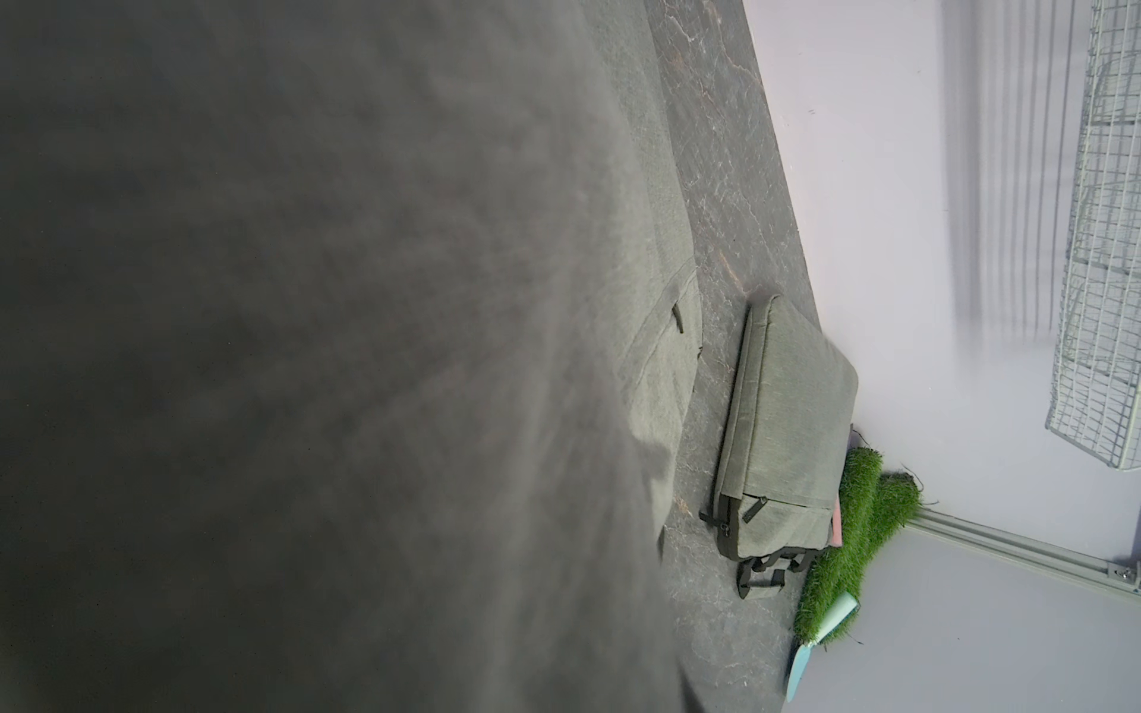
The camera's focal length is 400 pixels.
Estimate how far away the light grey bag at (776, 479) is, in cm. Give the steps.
Physical size ~ 35.9 cm
Edges: (752, 589), (811, 324)
Size in the image = sqrt((811 - 752)**2 + (589 - 324)**2) = 271 px
Depth = focal length * physical size / size in the image = 400 * 35.9 / 271 = 53.0 cm
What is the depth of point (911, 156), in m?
0.48
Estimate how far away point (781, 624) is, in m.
0.66
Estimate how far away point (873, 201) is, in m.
0.53
